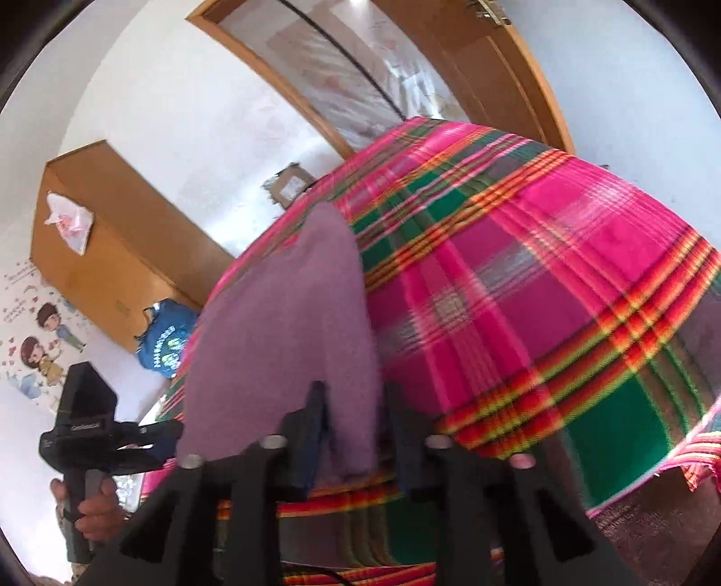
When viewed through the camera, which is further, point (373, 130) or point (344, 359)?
point (373, 130)

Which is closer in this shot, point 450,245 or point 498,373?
point 498,373

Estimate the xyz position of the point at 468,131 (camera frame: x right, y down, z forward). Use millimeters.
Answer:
(145, -242, 281)

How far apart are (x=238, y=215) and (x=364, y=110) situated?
40.97 inches

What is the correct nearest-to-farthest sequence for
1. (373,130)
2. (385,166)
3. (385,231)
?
(385,231) < (385,166) < (373,130)

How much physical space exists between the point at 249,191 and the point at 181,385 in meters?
1.342

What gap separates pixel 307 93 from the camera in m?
1.275

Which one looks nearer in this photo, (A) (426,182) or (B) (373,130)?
(A) (426,182)

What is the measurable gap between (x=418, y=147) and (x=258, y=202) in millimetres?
1394

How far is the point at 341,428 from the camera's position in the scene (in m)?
0.102

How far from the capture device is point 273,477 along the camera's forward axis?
0.069 metres

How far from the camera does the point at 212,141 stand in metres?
1.191

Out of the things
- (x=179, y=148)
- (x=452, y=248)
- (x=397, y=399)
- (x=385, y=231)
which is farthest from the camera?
(x=179, y=148)

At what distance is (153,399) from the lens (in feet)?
4.782

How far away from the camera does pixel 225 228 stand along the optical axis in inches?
61.72

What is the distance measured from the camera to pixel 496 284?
13.4 centimetres

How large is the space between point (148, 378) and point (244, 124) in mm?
1741

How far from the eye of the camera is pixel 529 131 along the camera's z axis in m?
0.812

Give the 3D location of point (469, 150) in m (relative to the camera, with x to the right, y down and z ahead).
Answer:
(0.123, -0.183, 0.246)

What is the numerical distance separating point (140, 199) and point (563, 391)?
1.869 meters

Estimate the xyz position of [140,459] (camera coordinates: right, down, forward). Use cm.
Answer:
(-23.8, 15.7, 20.1)

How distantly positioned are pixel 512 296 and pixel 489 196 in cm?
10.3

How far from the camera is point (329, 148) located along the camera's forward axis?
52.08 inches
